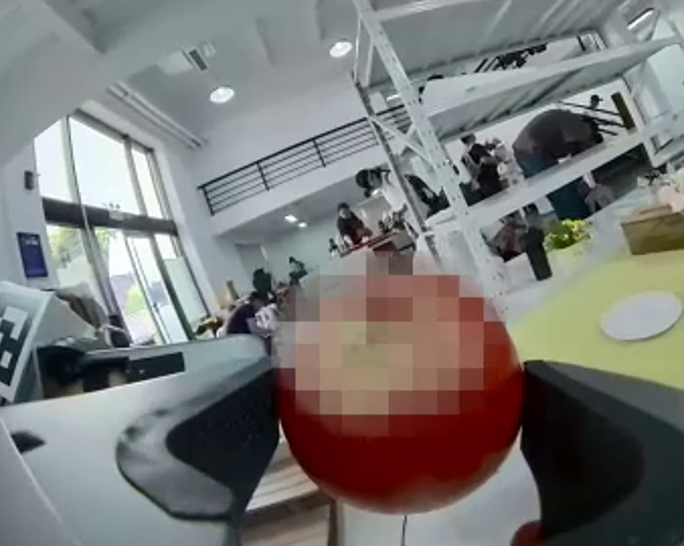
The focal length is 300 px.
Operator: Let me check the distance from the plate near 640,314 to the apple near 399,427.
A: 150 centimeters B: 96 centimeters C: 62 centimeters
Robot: C: 62 centimeters
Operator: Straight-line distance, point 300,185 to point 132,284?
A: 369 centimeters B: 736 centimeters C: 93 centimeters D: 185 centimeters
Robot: A: 369 centimeters
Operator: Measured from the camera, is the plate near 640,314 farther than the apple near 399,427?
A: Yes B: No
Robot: A: Yes
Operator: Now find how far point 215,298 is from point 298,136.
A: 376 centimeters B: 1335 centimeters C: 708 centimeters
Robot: A: 376 centimeters
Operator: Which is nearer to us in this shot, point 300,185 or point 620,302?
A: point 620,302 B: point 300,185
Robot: A: point 620,302
